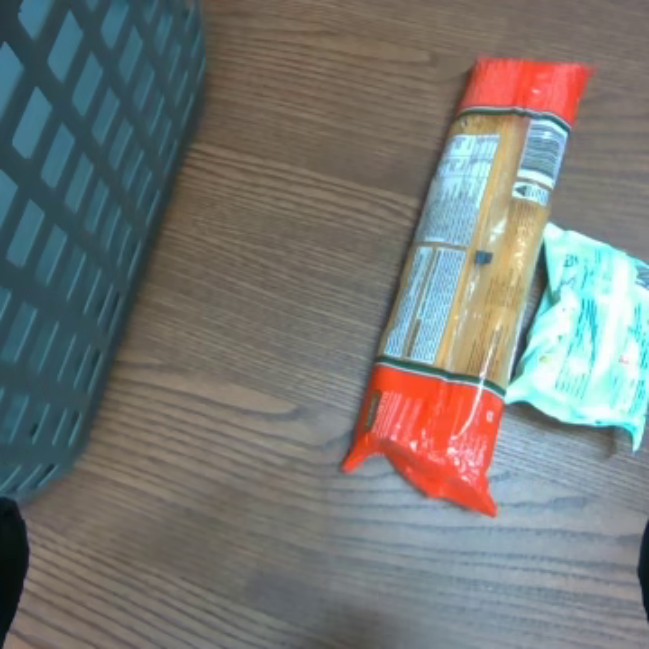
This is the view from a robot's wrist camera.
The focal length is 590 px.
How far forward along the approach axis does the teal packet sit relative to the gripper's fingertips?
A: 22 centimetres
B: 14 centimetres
A: 22 centimetres
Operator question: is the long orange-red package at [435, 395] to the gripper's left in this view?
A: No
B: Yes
A: No
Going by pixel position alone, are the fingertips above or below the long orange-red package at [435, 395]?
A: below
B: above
A: below
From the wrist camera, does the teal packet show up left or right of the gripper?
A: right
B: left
A: right
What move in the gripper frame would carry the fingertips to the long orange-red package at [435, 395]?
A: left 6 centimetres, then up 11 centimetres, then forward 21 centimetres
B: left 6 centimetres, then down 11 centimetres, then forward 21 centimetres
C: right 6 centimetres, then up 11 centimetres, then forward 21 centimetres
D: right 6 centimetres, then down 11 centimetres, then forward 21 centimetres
D: right 6 centimetres, then down 11 centimetres, then forward 21 centimetres
